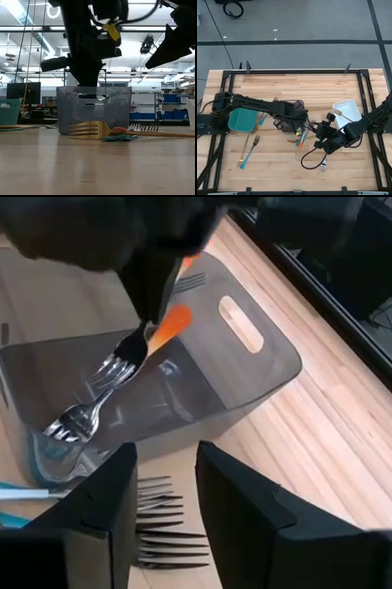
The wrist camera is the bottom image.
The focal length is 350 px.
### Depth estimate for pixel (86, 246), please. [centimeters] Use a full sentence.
From where the picture was taken, pixel (86, 246) is about 11.3 centimeters away.

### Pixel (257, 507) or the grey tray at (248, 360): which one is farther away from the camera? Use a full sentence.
For pixel (257, 507) versus the grey tray at (248, 360), the deeper object is the grey tray at (248, 360).

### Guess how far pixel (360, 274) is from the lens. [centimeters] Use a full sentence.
The range from the camera to pixel (360, 274) is 233.5 centimeters.

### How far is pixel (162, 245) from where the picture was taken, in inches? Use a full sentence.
From where the picture was taken, pixel (162, 245) is about 6.4 inches away.

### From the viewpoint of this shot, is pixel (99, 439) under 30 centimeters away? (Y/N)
Y

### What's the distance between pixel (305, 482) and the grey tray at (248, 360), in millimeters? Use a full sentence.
As the crow flies, pixel (305, 482) to the grey tray at (248, 360) is 113 millimeters.

